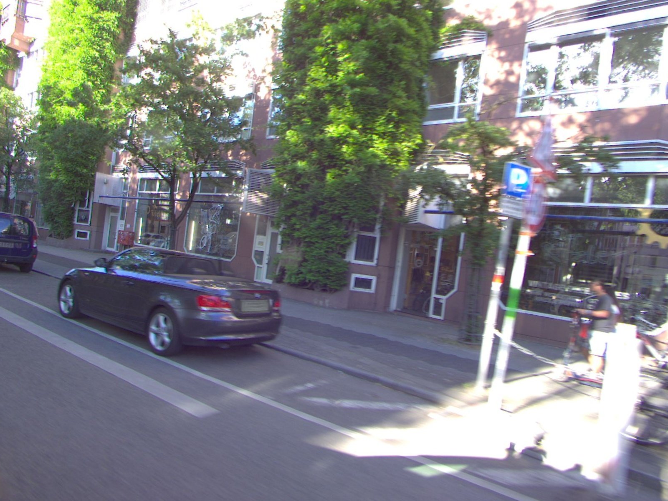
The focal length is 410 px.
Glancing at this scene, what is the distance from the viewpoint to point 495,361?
7964 mm

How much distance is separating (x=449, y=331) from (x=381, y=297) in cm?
254

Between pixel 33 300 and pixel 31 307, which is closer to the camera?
pixel 31 307

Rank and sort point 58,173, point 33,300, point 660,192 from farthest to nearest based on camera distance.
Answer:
point 58,173
point 660,192
point 33,300

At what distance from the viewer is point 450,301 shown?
12215 mm

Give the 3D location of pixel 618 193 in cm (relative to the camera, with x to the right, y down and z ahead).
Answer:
(844, -163, 1218)

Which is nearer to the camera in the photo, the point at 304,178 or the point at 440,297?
the point at 440,297

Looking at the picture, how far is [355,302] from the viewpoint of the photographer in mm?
12694

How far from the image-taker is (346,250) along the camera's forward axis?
41.4 ft

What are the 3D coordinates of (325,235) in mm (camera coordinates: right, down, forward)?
(-256, -433, 12621)

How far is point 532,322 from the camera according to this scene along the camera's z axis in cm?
1083

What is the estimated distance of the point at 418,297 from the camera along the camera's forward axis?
45.3ft

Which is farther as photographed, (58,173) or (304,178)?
(58,173)

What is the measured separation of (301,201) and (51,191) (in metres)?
19.3

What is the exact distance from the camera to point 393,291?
1317 cm

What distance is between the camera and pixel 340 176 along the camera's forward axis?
41.5 feet

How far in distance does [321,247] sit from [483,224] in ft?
17.2

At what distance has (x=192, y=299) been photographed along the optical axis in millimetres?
5246

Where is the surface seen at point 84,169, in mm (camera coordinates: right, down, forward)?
(-14340, -4459, 23976)

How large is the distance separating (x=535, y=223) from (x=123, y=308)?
5487 millimetres

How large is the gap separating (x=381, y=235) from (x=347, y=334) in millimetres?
4831

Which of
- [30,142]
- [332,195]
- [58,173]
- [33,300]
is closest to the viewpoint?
[33,300]

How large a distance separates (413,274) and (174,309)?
10.0 m
